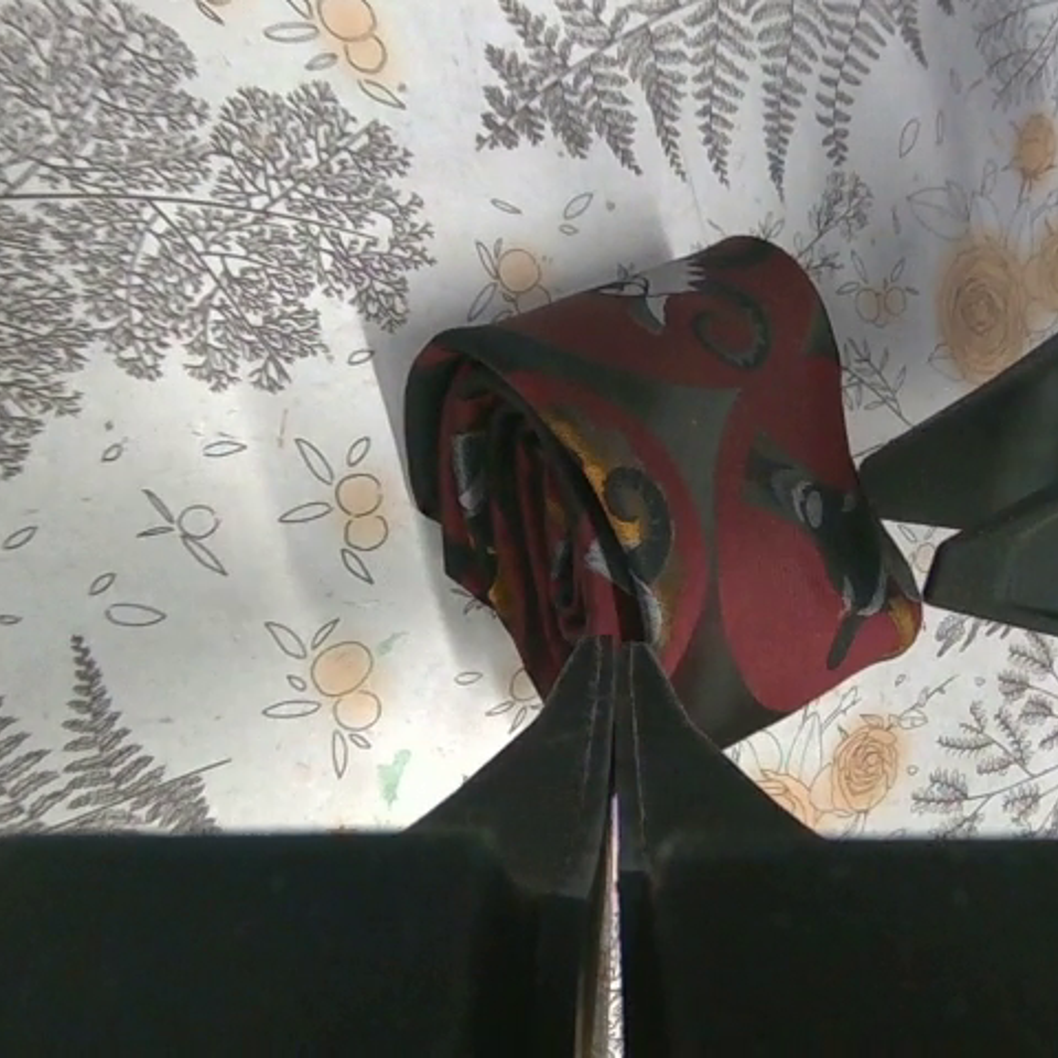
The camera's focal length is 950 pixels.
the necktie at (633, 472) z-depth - 0.156 metres.
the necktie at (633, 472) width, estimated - 0.087 metres.
